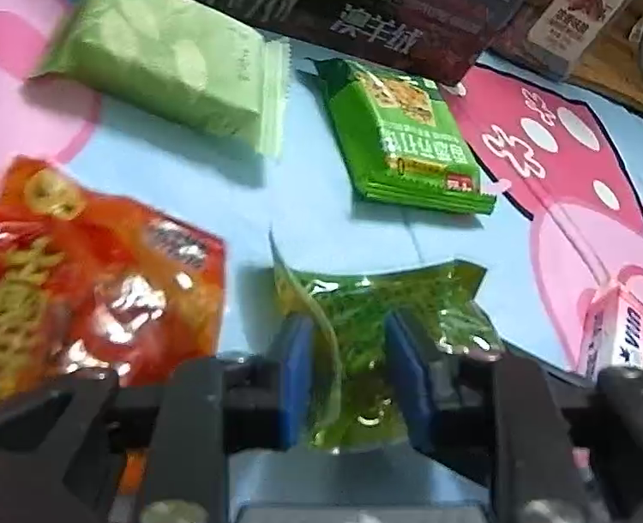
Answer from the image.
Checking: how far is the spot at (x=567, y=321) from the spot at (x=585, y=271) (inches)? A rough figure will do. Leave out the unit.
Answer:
2
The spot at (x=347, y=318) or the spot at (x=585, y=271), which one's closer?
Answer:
spot at (x=347, y=318)
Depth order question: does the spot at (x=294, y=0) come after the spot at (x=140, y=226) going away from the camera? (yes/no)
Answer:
Yes
